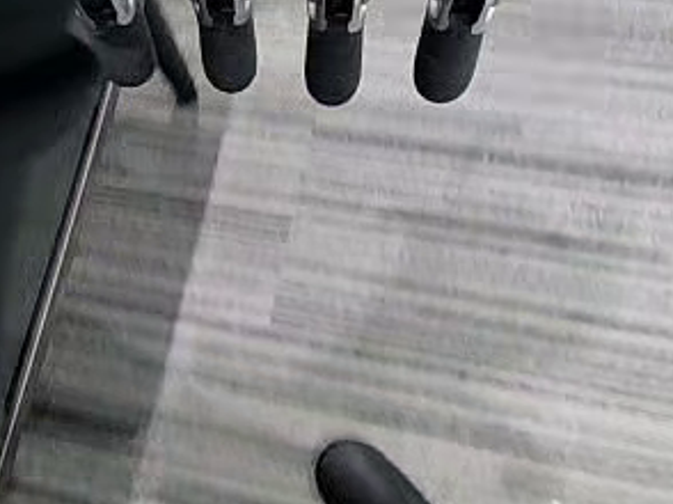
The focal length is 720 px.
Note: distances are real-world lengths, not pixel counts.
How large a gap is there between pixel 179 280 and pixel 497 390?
0.304m

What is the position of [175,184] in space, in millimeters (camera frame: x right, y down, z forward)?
(-160, -67, 707)

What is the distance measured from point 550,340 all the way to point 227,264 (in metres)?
0.295

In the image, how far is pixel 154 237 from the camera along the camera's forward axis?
2.276ft

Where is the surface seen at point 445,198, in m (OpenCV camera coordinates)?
(0.099, -0.050, 0.678)

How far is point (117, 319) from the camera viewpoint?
2.213 feet

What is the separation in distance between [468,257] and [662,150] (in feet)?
0.648

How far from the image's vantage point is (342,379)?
0.641m

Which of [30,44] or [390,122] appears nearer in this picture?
[30,44]

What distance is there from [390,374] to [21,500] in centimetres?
35.5

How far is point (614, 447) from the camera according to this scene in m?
0.610

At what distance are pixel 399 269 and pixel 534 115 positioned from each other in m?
0.193

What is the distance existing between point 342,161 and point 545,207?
0.190 m

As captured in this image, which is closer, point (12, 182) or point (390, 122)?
point (12, 182)

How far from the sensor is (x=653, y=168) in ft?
2.205

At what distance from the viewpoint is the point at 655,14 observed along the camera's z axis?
716mm

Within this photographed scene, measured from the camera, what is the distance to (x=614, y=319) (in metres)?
0.637

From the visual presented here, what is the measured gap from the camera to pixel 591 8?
723mm

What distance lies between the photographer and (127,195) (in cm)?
70.9

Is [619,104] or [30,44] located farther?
[619,104]

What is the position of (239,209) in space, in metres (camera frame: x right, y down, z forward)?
(-0.094, -0.041, 0.693)
